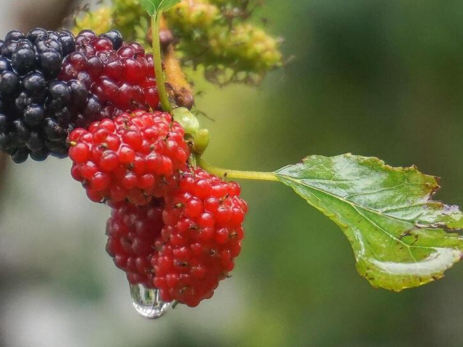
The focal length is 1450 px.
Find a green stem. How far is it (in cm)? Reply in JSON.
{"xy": [159, 62], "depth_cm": 22.1}
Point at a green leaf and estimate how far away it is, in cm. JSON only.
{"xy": [383, 217], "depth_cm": 21.6}
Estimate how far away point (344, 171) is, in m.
0.22
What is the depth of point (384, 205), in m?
0.22
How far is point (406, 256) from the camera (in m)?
0.21
